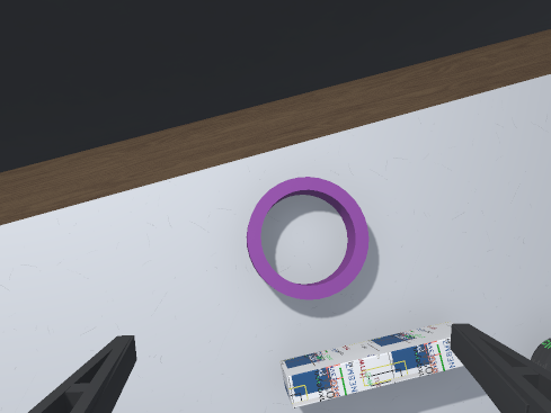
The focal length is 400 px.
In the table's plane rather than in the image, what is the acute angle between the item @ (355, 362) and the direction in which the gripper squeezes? 10°.
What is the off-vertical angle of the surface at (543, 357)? 0°.
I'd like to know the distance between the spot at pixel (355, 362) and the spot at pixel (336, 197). 4.9in.
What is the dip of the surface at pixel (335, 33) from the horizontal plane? 90°.
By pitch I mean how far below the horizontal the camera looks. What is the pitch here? 80°.
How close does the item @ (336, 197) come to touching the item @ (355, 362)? 1.7in.
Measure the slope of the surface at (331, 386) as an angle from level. 0°.
